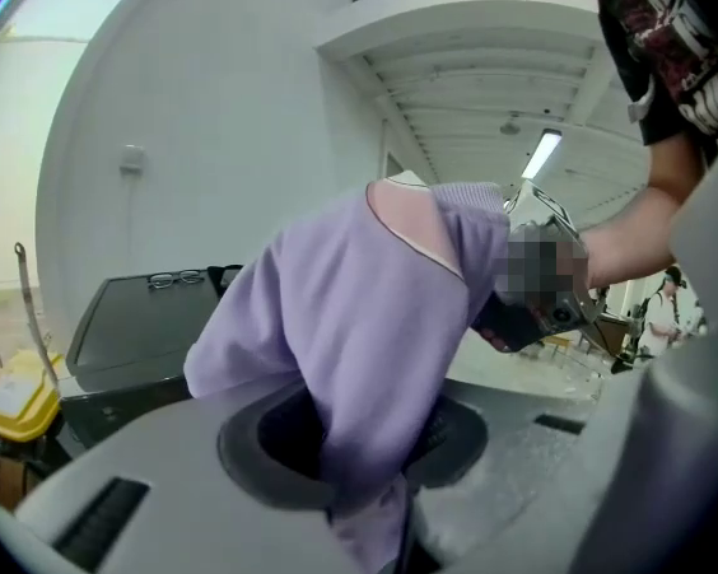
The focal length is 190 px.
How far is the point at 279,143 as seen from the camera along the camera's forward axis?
834 mm

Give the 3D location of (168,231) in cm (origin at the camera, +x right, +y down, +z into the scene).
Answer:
(-74.1, -20.9, 53.1)

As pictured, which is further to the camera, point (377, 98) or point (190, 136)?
point (377, 98)

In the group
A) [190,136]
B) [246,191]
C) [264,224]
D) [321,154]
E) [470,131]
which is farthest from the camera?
[470,131]

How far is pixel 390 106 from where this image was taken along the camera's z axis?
1521mm

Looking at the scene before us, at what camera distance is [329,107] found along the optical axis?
3.376 feet

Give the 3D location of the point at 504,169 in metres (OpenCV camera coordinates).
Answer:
(2.534, -1.943, 2.529)

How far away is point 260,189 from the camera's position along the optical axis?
0.833 metres

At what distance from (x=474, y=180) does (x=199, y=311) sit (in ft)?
15.090

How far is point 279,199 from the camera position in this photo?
0.951 m

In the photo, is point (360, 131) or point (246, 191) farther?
point (360, 131)

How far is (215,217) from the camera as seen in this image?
2.252 feet

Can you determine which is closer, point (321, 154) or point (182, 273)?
point (182, 273)

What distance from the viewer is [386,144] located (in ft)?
5.996

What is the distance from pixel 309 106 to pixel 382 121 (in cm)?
117.0

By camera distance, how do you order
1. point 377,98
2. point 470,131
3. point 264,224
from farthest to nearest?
point 470,131 → point 377,98 → point 264,224

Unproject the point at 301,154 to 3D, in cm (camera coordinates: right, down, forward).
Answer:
(-34.3, -80.2, 97.9)

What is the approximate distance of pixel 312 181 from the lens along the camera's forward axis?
112.0 cm

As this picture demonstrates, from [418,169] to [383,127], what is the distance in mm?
1423

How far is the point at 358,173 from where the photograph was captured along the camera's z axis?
1.538m

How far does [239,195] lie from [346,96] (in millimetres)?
1266

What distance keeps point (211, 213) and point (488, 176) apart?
425.0 cm

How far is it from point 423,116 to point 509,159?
1602mm
